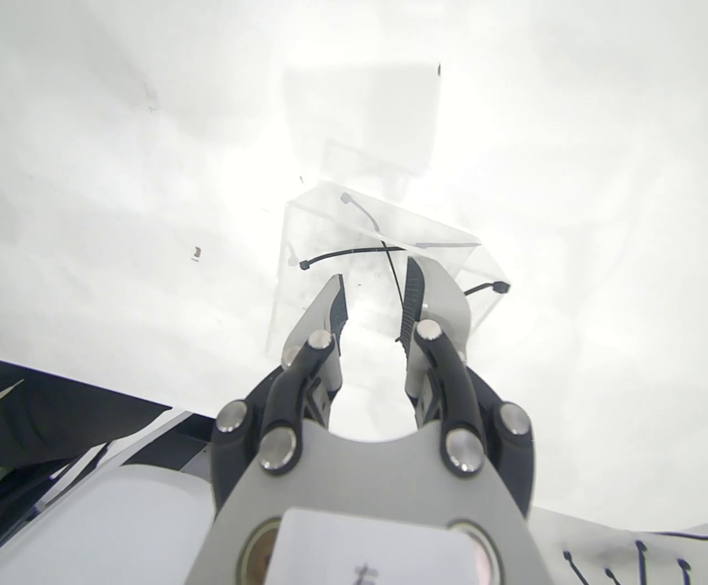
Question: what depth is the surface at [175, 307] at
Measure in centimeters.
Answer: 18.5 cm

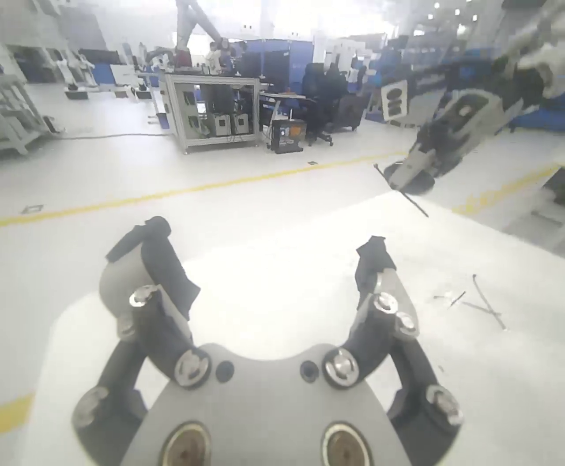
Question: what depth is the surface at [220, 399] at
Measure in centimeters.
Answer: 5.5 cm

